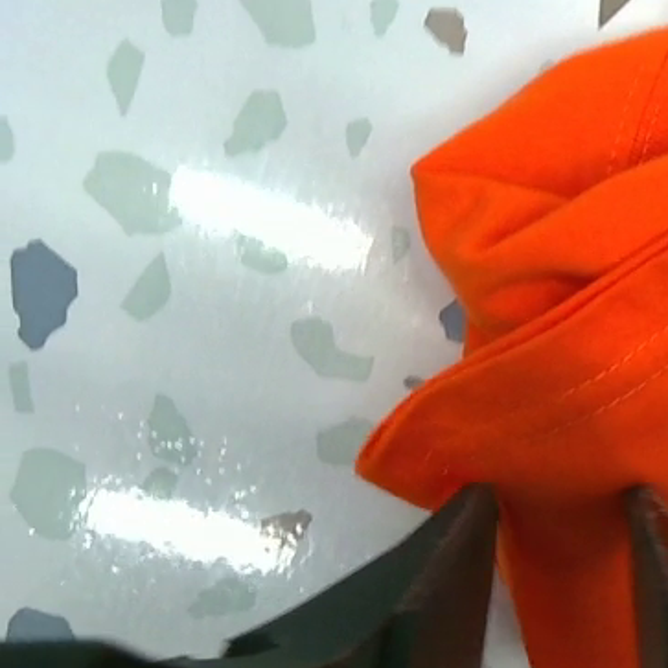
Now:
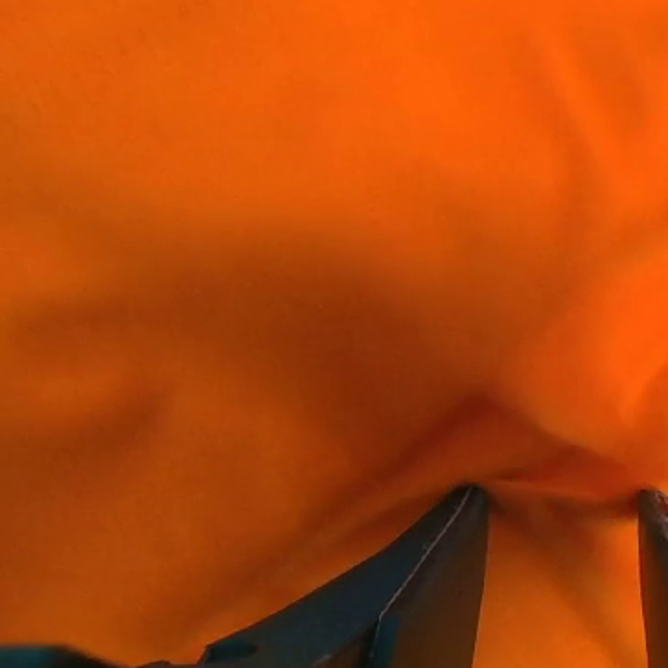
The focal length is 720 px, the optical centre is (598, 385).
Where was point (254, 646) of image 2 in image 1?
on the gripper
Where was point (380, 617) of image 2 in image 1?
on the gripper
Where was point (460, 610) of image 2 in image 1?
on the gripper
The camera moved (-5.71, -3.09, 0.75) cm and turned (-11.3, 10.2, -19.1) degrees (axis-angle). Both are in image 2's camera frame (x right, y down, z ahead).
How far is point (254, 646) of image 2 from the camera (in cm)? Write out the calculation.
Same point in image 1: it moves with the camera, so can't triangulate
Estimated depth ≈ 7.2 cm
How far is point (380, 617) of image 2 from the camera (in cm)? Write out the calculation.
Same point in image 1: it moves with the camera, so can't triangulate
Estimated depth ≈ 8.2 cm
